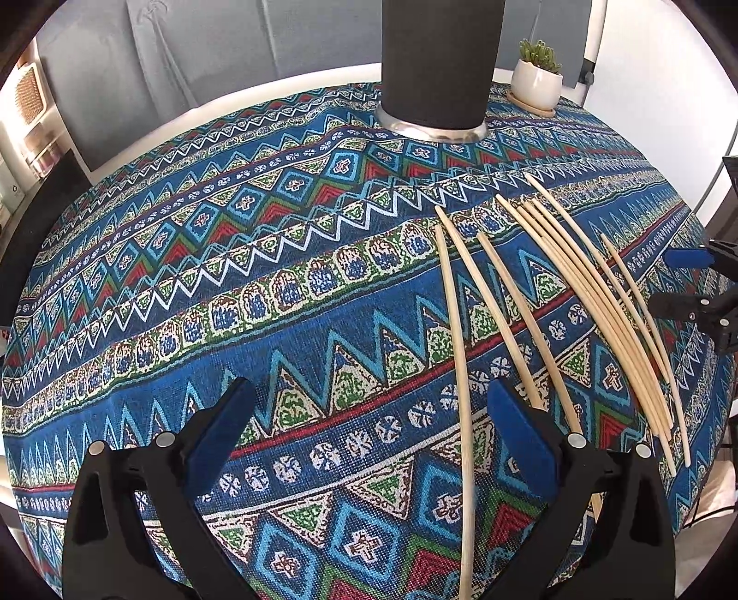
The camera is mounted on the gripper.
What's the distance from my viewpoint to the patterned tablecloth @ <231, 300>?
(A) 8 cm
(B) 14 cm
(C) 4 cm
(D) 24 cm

B

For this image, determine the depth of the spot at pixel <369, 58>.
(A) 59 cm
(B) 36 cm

B

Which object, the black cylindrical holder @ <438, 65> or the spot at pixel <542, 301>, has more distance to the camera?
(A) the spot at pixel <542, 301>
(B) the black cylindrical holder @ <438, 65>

B

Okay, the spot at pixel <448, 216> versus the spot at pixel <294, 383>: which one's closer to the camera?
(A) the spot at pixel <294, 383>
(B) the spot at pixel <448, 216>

A

